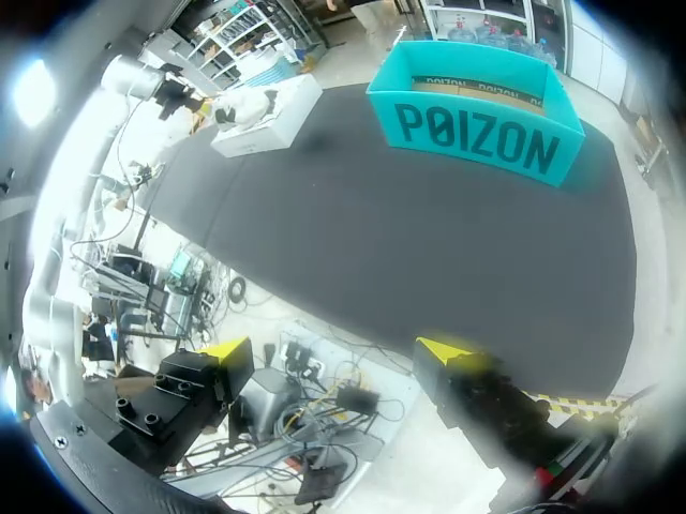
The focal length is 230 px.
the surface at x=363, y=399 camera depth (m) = 0.92
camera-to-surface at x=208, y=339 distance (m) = 1.63
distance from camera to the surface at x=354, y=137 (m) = 0.52
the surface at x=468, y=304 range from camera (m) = 0.32
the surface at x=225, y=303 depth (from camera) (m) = 1.64
